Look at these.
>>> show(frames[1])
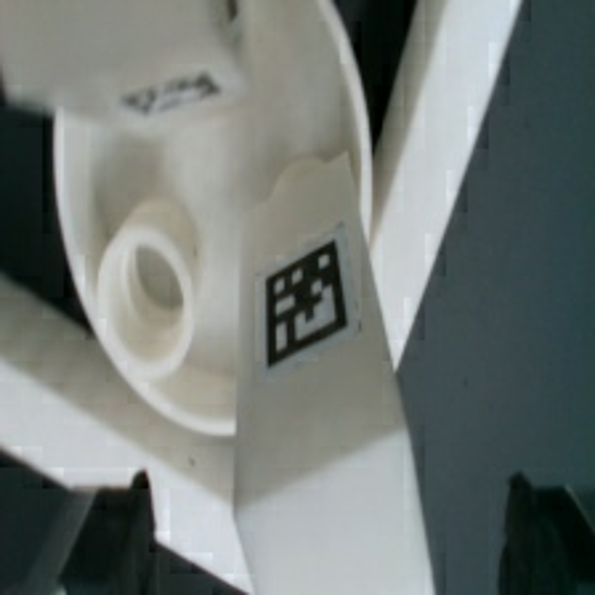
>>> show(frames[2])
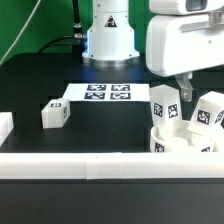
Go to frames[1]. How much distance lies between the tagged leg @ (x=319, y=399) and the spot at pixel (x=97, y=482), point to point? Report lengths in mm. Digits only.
107

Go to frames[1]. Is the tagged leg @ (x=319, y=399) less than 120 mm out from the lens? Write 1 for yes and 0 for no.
1

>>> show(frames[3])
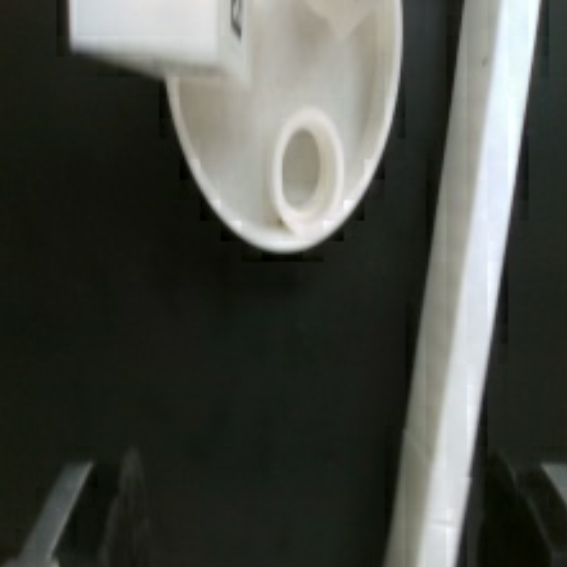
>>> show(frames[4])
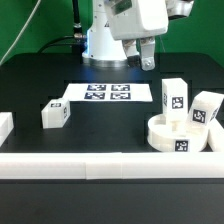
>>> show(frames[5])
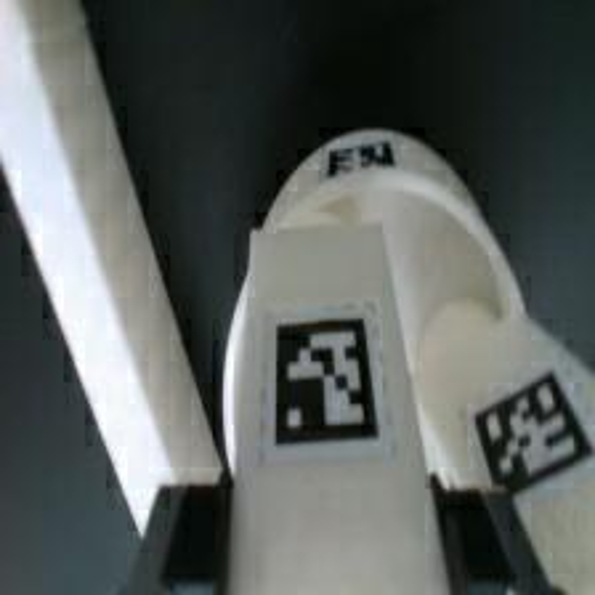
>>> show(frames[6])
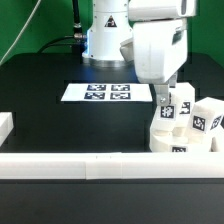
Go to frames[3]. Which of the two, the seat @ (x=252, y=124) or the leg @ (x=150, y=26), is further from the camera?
seat

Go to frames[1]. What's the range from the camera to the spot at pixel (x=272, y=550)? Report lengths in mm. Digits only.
84

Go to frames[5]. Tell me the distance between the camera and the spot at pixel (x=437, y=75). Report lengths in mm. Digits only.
139

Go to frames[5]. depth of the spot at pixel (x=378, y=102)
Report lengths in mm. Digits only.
143

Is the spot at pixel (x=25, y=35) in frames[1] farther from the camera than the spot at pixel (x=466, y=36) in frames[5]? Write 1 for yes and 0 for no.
0

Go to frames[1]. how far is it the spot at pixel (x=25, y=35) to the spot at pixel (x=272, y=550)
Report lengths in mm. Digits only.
67

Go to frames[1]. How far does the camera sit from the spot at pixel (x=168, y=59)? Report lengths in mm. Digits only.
75

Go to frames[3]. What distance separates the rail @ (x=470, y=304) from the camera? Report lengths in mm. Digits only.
197

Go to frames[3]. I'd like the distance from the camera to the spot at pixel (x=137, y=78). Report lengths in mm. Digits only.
186

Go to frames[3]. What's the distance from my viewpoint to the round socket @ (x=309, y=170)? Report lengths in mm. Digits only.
199

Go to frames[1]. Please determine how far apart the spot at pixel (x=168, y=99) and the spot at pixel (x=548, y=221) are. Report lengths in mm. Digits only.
153

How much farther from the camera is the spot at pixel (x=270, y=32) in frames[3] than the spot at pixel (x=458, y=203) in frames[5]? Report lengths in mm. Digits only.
60

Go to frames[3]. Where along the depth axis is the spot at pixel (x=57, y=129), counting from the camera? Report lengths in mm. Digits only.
183

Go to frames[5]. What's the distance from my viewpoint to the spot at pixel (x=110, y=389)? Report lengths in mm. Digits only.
144

